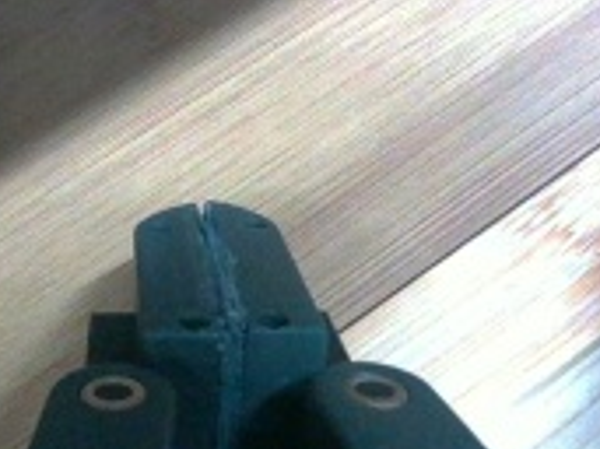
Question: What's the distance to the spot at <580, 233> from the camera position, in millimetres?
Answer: 120 millimetres.

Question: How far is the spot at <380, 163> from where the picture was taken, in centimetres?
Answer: 13.0 centimetres.

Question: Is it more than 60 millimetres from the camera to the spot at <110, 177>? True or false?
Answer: True.

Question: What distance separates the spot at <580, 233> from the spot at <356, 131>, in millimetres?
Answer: 37 millimetres.

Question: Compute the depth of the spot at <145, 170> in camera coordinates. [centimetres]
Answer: 12.9 centimetres.

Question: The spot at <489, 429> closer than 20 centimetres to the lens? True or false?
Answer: True.

